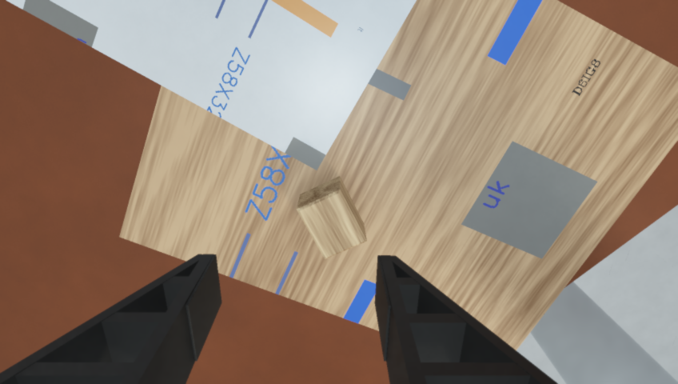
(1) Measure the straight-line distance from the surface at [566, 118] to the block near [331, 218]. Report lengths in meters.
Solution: Roughly 0.165 meters.
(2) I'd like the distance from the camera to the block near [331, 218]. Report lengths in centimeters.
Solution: The block near [331, 218] sits about 23.5 centimeters away.
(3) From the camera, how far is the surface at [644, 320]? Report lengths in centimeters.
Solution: Close to 121.9 centimeters.
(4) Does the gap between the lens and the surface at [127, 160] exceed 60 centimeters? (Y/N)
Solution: N.
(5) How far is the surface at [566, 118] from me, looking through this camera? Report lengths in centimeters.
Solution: Close to 24.4 centimeters.
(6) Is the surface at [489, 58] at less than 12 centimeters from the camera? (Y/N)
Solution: N.
